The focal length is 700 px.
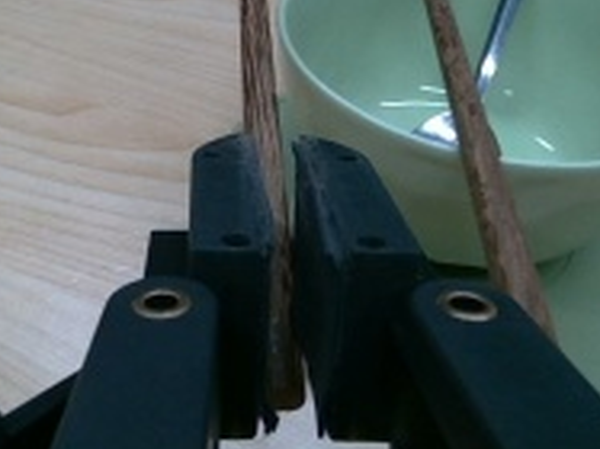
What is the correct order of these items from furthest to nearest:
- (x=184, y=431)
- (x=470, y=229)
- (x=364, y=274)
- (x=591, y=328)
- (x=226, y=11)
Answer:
(x=226, y=11) > (x=591, y=328) > (x=470, y=229) > (x=364, y=274) > (x=184, y=431)

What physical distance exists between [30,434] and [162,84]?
0.239 metres

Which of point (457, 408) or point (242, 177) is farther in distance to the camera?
point (242, 177)

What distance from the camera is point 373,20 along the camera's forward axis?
0.242m

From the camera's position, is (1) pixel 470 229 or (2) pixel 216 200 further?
(1) pixel 470 229

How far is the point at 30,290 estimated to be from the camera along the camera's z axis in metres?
0.209

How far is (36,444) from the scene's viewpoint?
65 millimetres

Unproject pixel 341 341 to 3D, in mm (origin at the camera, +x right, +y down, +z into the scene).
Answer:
(4, 13, 80)

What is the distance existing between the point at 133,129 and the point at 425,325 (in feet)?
0.703

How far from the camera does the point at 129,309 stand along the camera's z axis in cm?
7.0

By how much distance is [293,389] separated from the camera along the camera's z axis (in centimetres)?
9.0

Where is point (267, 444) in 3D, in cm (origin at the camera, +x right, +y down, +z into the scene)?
(-0.9, 5.6, 18.2)

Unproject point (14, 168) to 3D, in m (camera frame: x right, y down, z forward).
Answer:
(-0.105, -0.021, 0.246)

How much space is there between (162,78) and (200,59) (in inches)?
0.86

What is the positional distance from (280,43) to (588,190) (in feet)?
0.274

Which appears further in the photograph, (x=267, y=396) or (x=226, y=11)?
(x=226, y=11)

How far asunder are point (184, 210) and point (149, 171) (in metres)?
0.024

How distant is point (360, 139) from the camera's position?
17.0cm

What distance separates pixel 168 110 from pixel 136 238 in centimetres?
7.1

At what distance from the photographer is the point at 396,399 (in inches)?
3.23

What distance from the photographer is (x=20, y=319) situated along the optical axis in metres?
0.201

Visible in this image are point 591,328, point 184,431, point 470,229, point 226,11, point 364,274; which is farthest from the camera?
point 226,11

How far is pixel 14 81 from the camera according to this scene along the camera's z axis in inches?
11.16
